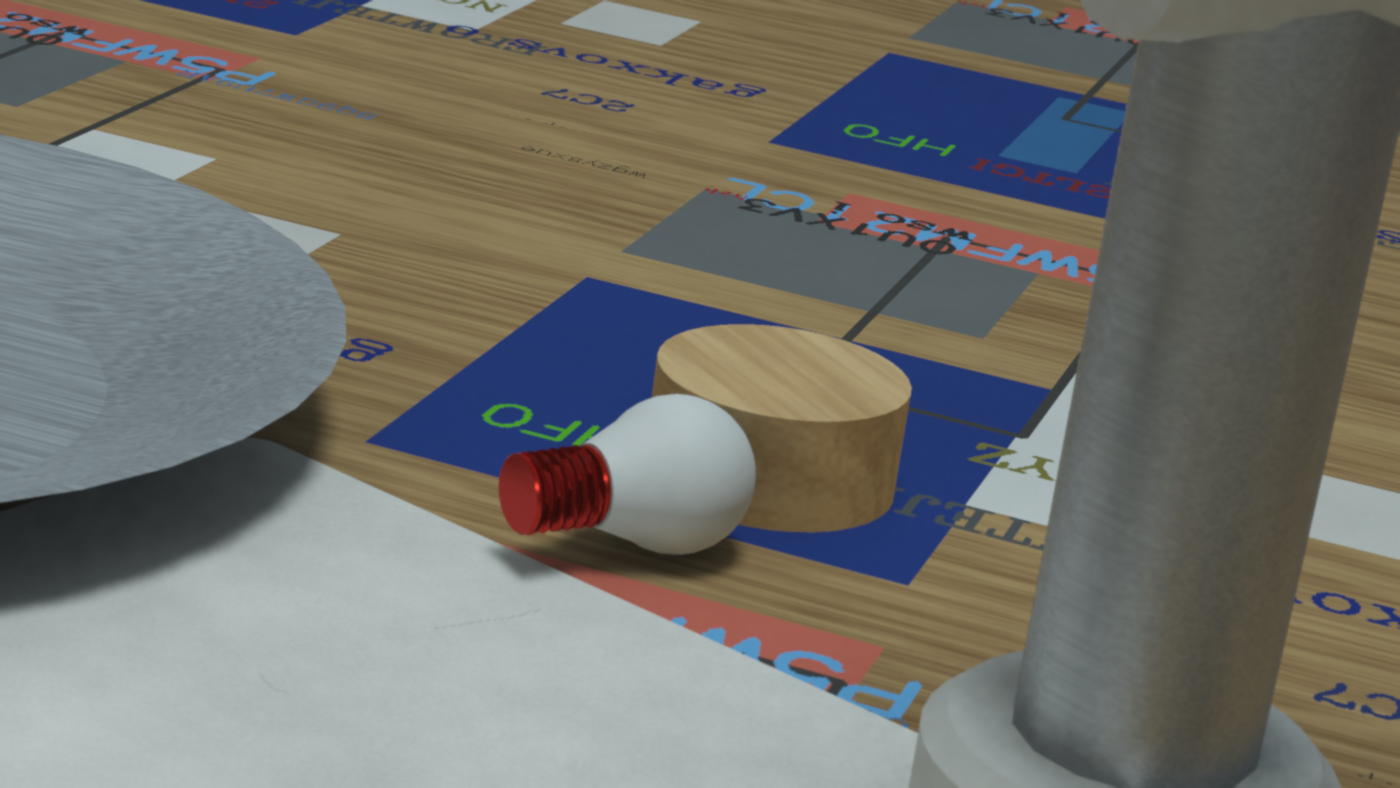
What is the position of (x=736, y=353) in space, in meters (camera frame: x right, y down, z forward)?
(0.008, -0.009, 0.657)

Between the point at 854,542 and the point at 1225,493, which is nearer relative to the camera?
the point at 1225,493

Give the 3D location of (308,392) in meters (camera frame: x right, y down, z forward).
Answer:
(-0.079, 0.000, 0.606)

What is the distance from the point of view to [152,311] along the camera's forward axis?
0.678m

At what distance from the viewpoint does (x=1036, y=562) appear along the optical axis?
0.637 metres

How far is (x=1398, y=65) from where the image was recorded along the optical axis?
0.435 m

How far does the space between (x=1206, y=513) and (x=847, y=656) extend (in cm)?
14.2

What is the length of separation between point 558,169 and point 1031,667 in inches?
15.56

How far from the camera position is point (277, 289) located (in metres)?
0.670

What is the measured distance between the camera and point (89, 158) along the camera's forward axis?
0.726 m

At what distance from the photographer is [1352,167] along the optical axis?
43.7 cm

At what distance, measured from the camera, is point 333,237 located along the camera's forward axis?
2.530 ft

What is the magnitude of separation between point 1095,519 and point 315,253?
0.340 metres

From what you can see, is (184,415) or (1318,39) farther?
(184,415)

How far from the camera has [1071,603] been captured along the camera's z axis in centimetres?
46.8

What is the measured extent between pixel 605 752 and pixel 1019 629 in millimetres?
109

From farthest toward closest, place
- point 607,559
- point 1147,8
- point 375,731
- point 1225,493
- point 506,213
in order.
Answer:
1. point 506,213
2. point 607,559
3. point 375,731
4. point 1225,493
5. point 1147,8
